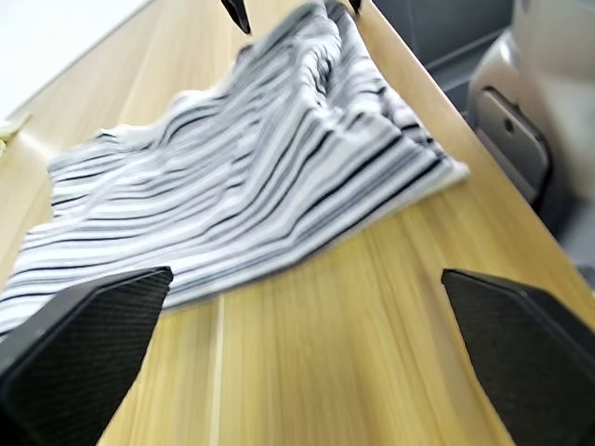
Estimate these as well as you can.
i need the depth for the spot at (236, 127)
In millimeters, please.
about 213 millimeters

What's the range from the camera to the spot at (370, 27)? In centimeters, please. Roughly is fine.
about 21 centimeters

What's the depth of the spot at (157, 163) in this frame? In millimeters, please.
about 233 millimeters

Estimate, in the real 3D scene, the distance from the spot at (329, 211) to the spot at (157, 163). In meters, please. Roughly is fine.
about 0.17 meters

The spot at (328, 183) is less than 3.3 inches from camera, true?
no

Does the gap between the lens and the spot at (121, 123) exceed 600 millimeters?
no

